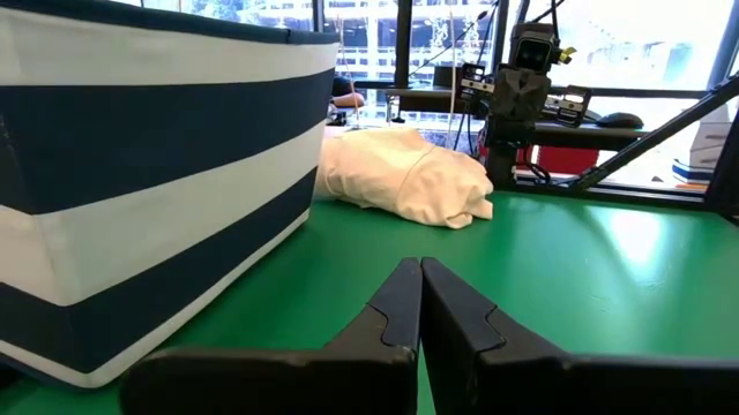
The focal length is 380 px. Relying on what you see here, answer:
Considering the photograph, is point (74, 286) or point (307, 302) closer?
point (74, 286)

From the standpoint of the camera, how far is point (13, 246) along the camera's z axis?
19.8 cm

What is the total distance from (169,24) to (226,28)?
1.79 inches

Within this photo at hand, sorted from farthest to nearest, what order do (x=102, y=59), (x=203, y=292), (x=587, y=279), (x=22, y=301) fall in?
(x=587, y=279) → (x=203, y=292) → (x=22, y=301) → (x=102, y=59)

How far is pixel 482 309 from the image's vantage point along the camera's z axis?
7.3 cm

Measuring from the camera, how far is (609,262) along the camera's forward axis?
475mm

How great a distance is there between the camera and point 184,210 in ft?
0.90

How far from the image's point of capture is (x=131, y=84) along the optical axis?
0.20 metres

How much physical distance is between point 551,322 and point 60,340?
394 mm

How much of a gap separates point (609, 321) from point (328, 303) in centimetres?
28.1

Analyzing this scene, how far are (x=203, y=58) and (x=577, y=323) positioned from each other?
392 mm

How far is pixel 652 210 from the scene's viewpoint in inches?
25.60

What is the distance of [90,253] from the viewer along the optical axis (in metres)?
0.21

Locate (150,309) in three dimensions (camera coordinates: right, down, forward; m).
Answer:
(-0.167, 0.074, 0.278)

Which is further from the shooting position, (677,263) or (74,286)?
(677,263)

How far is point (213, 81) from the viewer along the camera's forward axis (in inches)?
9.85

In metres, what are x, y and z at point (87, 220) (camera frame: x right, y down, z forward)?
(-0.157, 0.005, 0.203)

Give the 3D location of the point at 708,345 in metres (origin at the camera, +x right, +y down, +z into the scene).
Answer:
(0.305, 0.122, 0.336)

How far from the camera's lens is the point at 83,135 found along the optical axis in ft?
0.61

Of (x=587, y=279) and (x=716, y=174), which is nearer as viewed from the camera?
(x=587, y=279)

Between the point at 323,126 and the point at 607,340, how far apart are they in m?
0.39

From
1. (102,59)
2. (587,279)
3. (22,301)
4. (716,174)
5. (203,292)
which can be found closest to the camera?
(102,59)

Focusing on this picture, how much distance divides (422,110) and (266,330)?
3.292 ft
